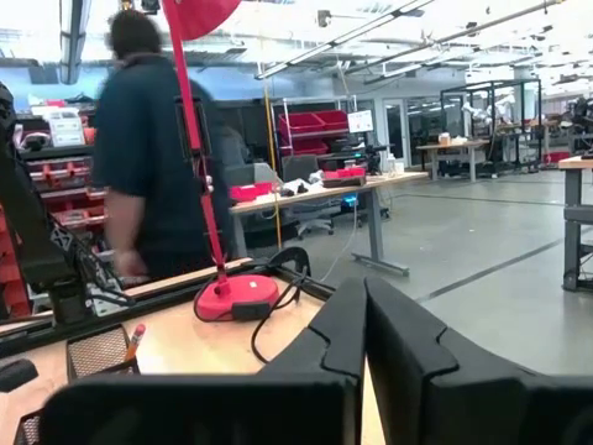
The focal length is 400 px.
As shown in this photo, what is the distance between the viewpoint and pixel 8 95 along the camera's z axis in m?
0.541

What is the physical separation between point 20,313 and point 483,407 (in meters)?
2.537

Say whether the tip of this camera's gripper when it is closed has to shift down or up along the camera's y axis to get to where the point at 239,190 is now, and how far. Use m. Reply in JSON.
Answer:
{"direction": "up", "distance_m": 0.214}

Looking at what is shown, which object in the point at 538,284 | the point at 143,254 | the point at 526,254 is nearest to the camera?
the point at 143,254

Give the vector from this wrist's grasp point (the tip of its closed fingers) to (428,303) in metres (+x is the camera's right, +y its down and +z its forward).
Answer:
(0.773, 0.466, 2.236)

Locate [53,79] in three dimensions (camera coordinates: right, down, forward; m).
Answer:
(-2.773, -1.638, 4.731)

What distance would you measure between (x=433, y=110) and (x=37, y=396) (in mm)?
5755

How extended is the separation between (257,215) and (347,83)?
3.150 metres

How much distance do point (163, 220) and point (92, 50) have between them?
14.429 feet

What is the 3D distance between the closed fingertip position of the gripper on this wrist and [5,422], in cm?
51.6

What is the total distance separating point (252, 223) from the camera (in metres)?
2.897

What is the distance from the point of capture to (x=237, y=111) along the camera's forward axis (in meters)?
4.287

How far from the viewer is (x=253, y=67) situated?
496.9 centimetres

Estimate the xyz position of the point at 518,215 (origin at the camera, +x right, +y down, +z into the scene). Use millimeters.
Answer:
(2263, -71, 3912)

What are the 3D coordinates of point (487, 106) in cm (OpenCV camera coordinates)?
(265.8, -161.0, 536.5)

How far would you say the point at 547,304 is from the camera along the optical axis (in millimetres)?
2103

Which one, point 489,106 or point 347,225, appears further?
point 489,106

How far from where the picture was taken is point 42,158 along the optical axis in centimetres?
183.6

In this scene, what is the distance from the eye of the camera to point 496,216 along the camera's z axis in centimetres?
396.9

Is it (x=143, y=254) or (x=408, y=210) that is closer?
(x=143, y=254)

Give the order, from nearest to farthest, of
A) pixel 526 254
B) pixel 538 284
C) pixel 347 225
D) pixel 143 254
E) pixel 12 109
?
pixel 12 109
pixel 143 254
pixel 538 284
pixel 526 254
pixel 347 225

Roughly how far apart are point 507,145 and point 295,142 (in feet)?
10.207

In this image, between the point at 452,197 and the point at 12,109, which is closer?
the point at 12,109

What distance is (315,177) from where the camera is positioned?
281.7cm

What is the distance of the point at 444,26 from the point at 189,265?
536.7 centimetres

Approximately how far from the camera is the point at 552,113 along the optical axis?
5.216 metres

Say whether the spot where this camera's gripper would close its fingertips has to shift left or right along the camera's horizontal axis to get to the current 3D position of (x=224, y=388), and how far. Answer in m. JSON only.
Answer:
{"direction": "left", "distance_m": 0.024}
